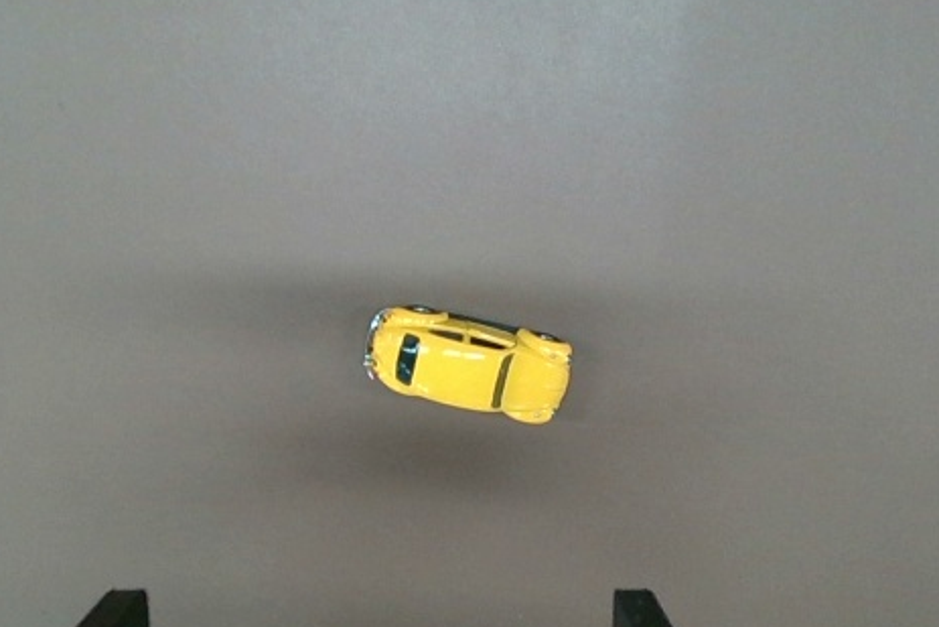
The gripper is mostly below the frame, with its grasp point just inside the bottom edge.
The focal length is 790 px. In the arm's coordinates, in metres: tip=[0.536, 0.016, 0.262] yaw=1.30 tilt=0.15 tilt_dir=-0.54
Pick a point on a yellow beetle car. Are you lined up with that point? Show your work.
Yellow beetle car: at (467, 364)
Spot straight below the gripper: (435, 308)
Offset right in the image ≈ 0.017 m
Offset up in the image ≈ -0.022 m
Image right, in the arm's axes = (cos(yaw), sin(yaw)) = (cos(1.30), sin(1.30)) = (0.267, 0.964)
Image up, in the arm's axes = (-sin(yaw), cos(yaw)) = (-0.964, 0.267)
Move = offset right × image right + offset up × image up = 0.017 × (0.267, 0.964) + (-0.022) × (-0.964, 0.267) = (0.026, 0.011) m
Target = tip + move = (0.536, 0.016) + (0.026, 0.011) = (0.562, 0.027) m
Length of the move = √(0.026² + 0.011²) = 0.028 m
Lined up (within 0.02 m)? 0.028 ≥ 0.02, so no
